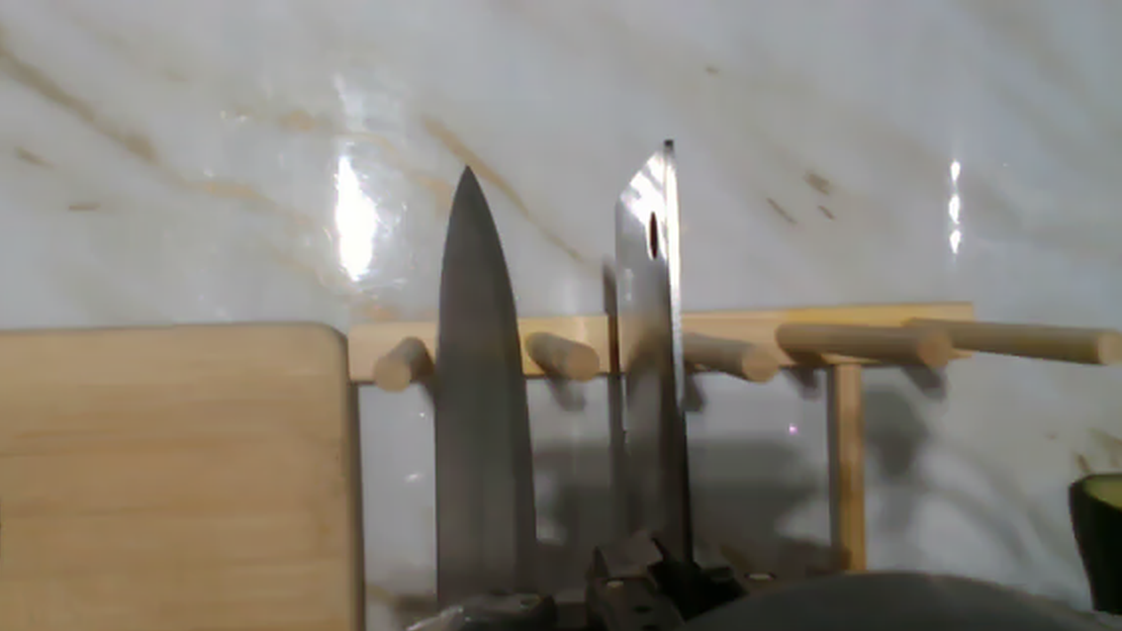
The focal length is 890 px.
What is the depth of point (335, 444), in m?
0.270
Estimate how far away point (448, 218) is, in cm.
29.1
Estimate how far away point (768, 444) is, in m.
0.298
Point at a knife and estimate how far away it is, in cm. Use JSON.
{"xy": [485, 521], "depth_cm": 25.6}
